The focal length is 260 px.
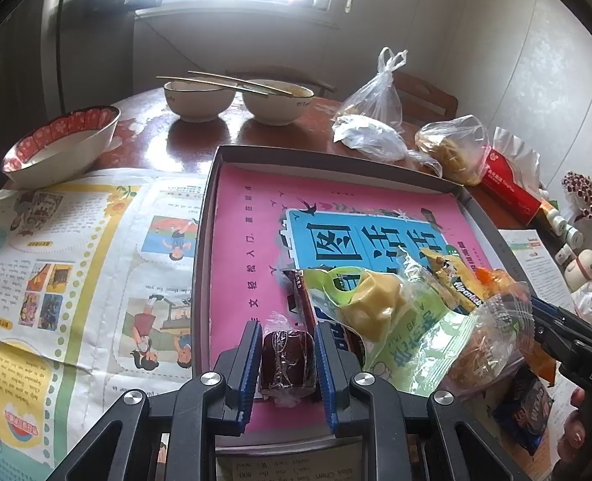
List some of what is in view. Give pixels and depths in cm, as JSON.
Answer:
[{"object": "pink-lined tray", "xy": [338, 159], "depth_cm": 25.3}, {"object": "small dark wrapped candy", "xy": [286, 364], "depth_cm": 10.5}]

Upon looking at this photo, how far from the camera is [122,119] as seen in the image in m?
0.339

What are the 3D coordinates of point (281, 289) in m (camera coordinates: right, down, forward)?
(-0.009, 0.031, 0.163)

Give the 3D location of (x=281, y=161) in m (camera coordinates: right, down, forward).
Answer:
(-0.014, -0.075, 0.240)

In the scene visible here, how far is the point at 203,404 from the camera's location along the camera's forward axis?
61 mm

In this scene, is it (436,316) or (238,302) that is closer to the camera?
(436,316)

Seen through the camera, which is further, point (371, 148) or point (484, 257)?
point (371, 148)

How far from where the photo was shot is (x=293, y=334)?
11.3cm

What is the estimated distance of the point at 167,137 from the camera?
30.2 centimetres

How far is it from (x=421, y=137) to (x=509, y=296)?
1.298ft

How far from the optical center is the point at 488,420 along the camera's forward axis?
122mm

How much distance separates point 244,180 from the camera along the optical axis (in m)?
0.225

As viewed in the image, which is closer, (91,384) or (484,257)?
(91,384)

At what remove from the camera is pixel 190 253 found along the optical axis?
17.7cm

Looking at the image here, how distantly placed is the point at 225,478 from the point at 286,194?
0.216m

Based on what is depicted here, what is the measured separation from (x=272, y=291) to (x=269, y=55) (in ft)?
3.928

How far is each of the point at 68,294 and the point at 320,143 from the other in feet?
1.181

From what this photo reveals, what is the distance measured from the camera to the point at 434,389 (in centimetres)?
9.3
